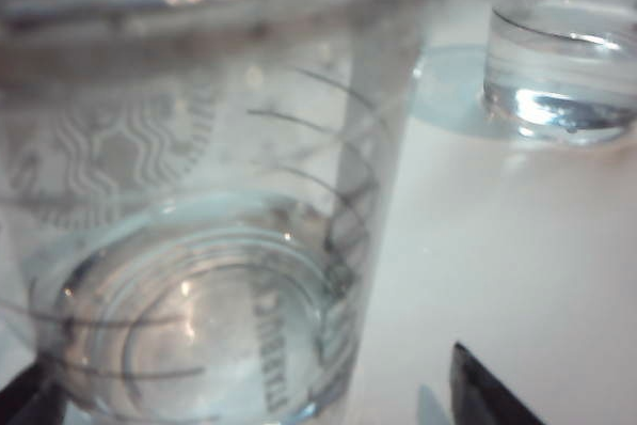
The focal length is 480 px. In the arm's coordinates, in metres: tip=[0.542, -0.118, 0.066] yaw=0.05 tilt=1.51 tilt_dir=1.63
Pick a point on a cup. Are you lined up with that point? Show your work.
Cup: pixel (189, 180)
Going straight down, the gripper lands: below the picture
Error right in the picture: about -0.043 m
Error up in the picture: about 0.107 m
Picture right, in the arm's axes = (cos(yaw), sin(yaw)) = (cos(0.05), sin(0.05)) = (0.999, 0.050)
Picture up, in the arm's axes = (-sin(yaw), cos(yaw)) = (-0.050, 0.999)
Move = error right * picture right + error up * picture up = -0.043 * (0.999, 0.050) + 0.107 * (-0.050, 0.999) = (-0.048, 0.105) m
Goal = tip + move = (0.542, -0.118) + (-0.048, 0.105) = (0.494, -0.013) m
Distance to move = sqrt((-0.048)^2 + 0.105^2) = 0.115 m
Lined up (within 0.02 m)? 0.115 >= 0.02, so no
